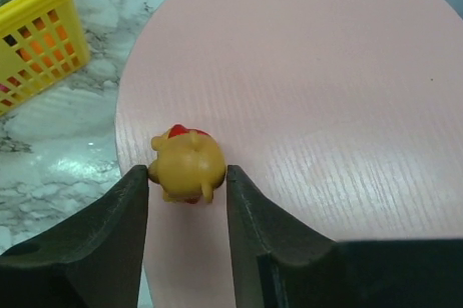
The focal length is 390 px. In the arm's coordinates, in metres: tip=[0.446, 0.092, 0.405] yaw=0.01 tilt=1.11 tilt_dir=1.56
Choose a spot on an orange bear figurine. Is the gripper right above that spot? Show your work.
Orange bear figurine: at (187, 168)
Spot straight below the gripper: (187, 173)
Error right in the picture ≈ 0.000 m
Error up in the picture ≈ 0.000 m
Picture right, in the arm's axes = (cos(yaw), sin(yaw)) = (cos(0.01), sin(0.01)) = (1.000, 0.010)
Picture up, in the arm's axes = (-sin(yaw), cos(yaw)) = (-0.010, 1.000)
Move = error right · picture right + error up · picture up = 0.000 · (1.000, 0.010) + 0.000 · (-0.010, 1.000) = (0.000, 0.000) m
Goal = tip + move = (0.446, 0.092) + (0.000, 0.000) = (0.446, 0.092) m
Distance to move = √(0.000² + 0.000²) = 0.000 m
Lined up (within 0.02 m)? 0.000 < 0.02, so yes
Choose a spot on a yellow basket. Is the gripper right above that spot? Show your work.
Yellow basket: at (18, 49)
Spot straight below the gripper: (187, 173)
Error right in the picture ≈ -0.172 m
Error up in the picture ≈ 0.152 m
Picture right, in the arm's axes = (cos(yaw), sin(yaw)) = (cos(0.01), sin(0.01)) = (1.000, 0.010)
Picture up, in the arm's axes = (-sin(yaw), cos(yaw)) = (-0.010, 1.000)
Move = error right · picture right + error up · picture up = -0.172 · (1.000, 0.010) + 0.152 · (-0.010, 1.000) = (-0.174, 0.150) m
Goal = tip + move = (0.446, 0.092) + (-0.174, 0.150) = (0.272, 0.242) m
Distance to move = √((-0.174)² + 0.150²) = 0.230 m
Lined up (within 0.02 m)? 0.230 ≥ 0.02, so no
